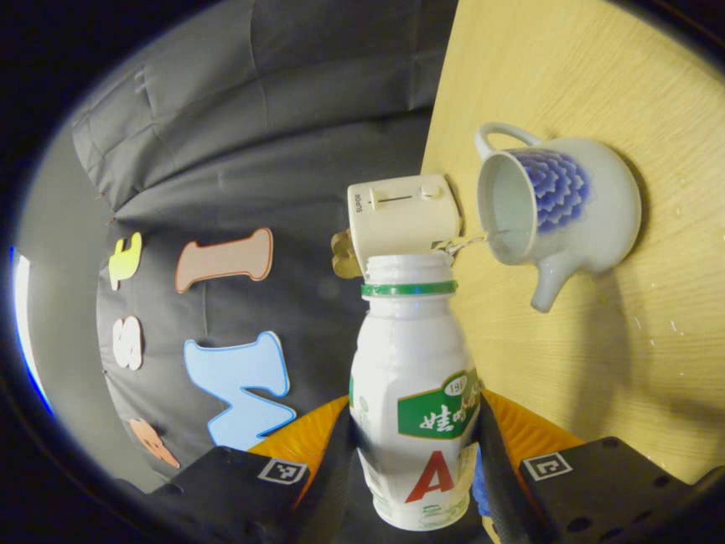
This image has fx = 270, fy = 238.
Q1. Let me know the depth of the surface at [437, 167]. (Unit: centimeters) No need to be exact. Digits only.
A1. 49

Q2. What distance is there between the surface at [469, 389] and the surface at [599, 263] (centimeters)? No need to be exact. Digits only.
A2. 9

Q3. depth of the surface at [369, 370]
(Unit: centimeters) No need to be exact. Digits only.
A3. 10

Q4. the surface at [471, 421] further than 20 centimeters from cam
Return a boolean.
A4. false

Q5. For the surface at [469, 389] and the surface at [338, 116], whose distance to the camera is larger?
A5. surface at [338, 116]

